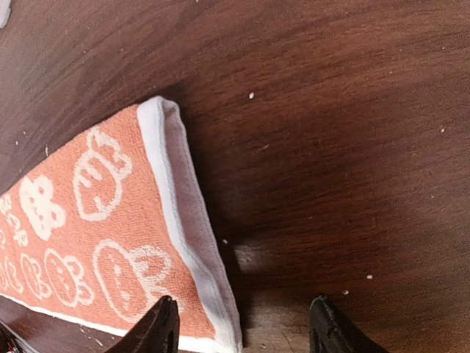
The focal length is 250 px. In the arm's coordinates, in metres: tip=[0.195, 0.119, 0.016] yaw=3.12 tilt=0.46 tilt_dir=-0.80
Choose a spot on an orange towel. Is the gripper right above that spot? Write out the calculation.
Orange towel: at (106, 232)
Where the gripper would land: (250, 295)
Error right in the picture ≈ -0.076 m
Error up in the picture ≈ 0.023 m
Picture right, in the arm's axes = (cos(yaw), sin(yaw)) = (cos(3.12), sin(3.12)) = (-1.000, 0.022)
Picture up, in the arm's axes = (-sin(yaw), cos(yaw)) = (-0.022, -1.000)
Move = error right · picture right + error up · picture up = -0.076 · (-1.000, 0.022) + 0.023 · (-0.022, -1.000) = (0.075, -0.025) m
Target = tip + move = (0.195, 0.119) + (0.075, -0.025) = (0.270, 0.094) m
Length of the move = √(0.075² + (-0.025)²) = 0.079 m
Lined up (within 0.02 m)? 0.079 ≥ 0.02, so no
